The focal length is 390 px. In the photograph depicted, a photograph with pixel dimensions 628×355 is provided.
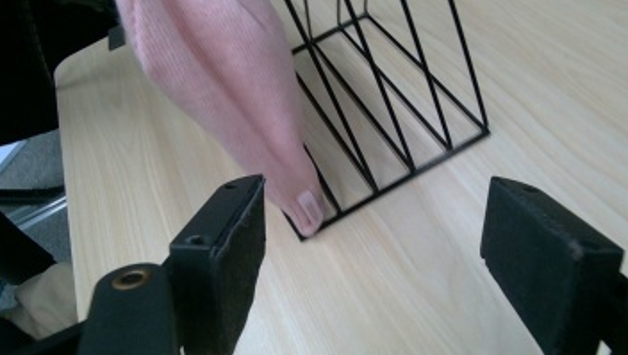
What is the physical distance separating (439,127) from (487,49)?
0.094 metres

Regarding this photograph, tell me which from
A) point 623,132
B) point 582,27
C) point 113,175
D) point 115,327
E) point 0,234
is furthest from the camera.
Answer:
point 0,234

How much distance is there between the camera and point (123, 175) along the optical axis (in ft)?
1.191

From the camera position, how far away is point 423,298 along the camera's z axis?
23.6cm

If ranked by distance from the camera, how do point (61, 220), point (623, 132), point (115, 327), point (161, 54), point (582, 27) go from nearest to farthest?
1. point (115, 327)
2. point (161, 54)
3. point (623, 132)
4. point (582, 27)
5. point (61, 220)

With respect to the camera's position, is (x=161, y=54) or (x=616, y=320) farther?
(x=161, y=54)

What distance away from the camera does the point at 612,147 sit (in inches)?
9.90

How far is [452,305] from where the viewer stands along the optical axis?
9.01 inches

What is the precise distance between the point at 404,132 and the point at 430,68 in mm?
72

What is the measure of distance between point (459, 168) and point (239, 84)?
0.168 metres

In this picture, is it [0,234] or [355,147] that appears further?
[0,234]

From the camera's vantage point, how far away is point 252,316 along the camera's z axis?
26.0 centimetres

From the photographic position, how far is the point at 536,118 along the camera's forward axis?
0.915 feet

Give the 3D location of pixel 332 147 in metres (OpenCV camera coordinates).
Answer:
(0.016, -0.025, 0.315)

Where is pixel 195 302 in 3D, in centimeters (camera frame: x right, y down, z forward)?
(-2.2, 2.3, 7.3)

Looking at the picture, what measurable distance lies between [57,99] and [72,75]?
0.125 ft

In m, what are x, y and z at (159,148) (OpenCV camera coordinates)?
(-0.143, -0.027, 0.369)

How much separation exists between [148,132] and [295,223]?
0.205 metres

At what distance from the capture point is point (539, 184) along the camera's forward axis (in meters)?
0.253

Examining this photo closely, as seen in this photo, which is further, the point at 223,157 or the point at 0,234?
the point at 0,234

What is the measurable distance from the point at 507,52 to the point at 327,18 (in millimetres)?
183

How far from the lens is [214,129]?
0.646 ft

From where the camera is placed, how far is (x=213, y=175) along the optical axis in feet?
1.094
